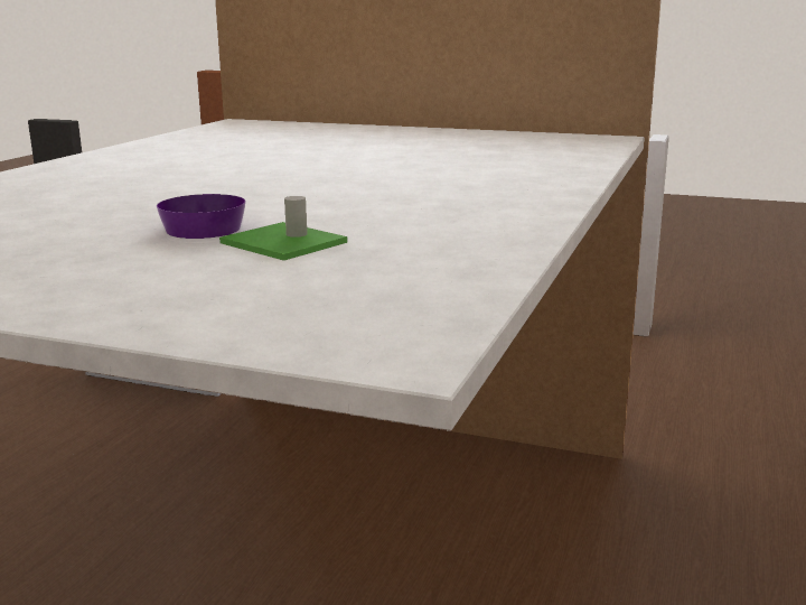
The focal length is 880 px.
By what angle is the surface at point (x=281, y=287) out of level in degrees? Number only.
0
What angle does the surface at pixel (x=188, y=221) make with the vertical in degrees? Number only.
13
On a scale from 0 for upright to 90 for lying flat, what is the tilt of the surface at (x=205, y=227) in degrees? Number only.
16
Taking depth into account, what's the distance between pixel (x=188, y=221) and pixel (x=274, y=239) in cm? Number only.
12.2
